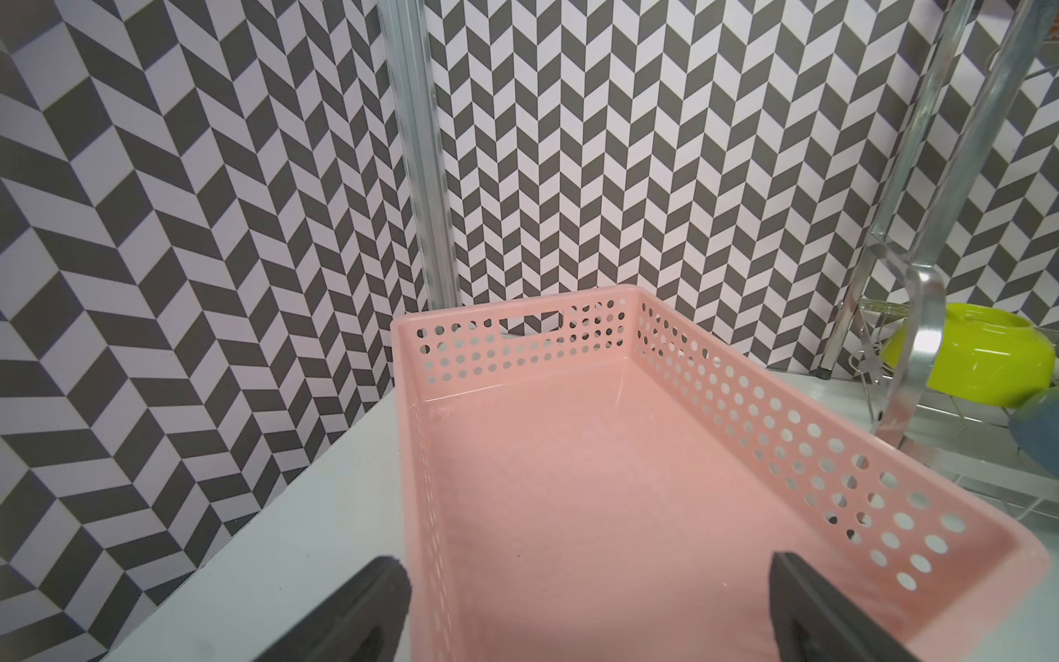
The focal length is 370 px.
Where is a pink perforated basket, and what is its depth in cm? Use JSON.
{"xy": [615, 467], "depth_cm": 29.5}
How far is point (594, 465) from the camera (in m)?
0.29
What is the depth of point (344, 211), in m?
0.37
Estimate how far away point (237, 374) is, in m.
0.29
